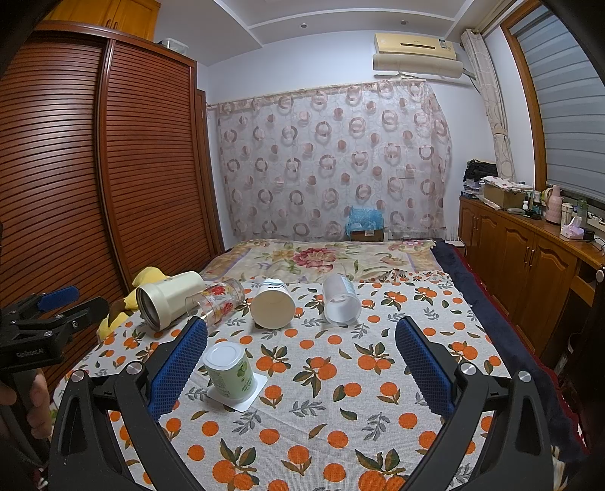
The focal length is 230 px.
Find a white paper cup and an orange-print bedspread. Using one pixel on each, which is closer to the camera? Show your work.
White paper cup: at (272, 307), depth ≈ 35.8 cm
Orange-print bedspread: at (339, 416), depth ≈ 20.3 cm
Comparison: 20.3 < 35.8
Closer to the camera: orange-print bedspread
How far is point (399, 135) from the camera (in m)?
1.811
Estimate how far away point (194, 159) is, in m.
1.286
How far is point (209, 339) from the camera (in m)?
0.348
